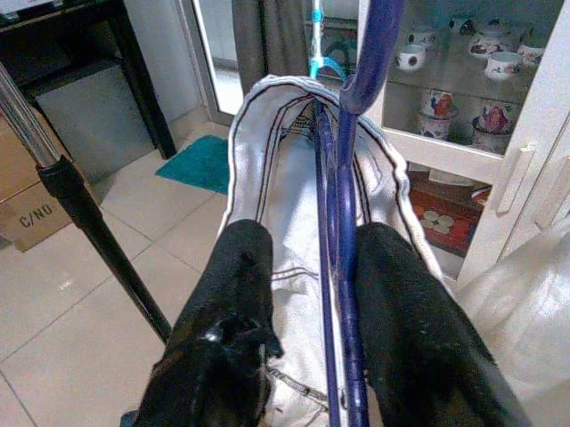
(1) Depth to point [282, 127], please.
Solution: 182 mm.
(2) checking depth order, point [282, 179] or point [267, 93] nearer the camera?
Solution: Point [267, 93].
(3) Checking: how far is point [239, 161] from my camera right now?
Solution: 184 mm.
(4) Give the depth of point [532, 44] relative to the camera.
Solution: 579 mm.
